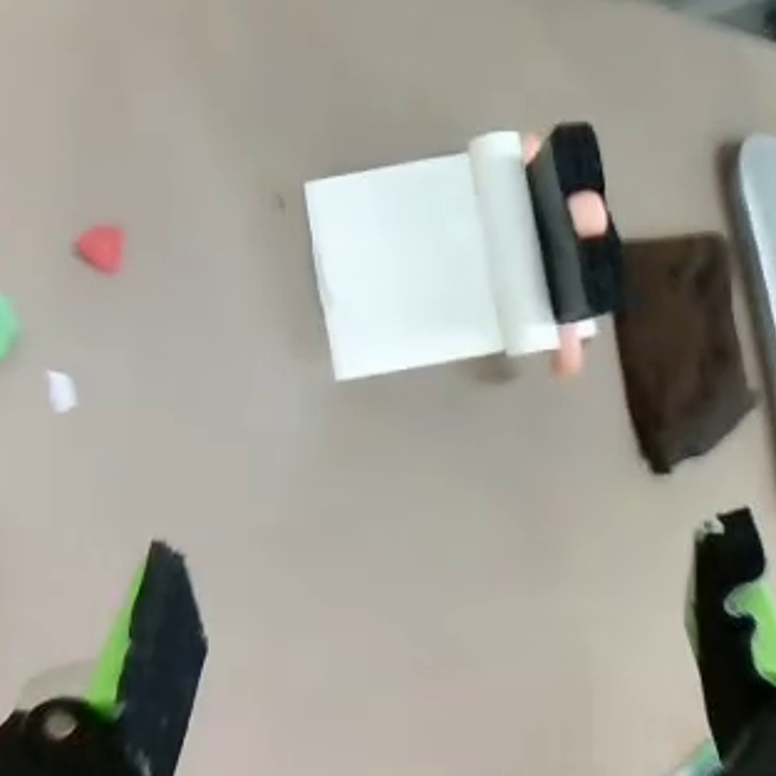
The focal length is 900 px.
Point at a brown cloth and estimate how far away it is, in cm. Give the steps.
Location: (690, 397)
Edges: (662, 240), (700, 455)
Size in the image = sqrt((700 - 662)^2 + (455 - 240)^2) = 218 px
Real size ≈ 16.3 cm
Distance from the camera = focal length * real size / size in the image = 900 * 16.3 / 218 = 67.3 cm
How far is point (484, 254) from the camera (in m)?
0.435
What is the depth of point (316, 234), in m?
0.452
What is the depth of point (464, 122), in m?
0.547
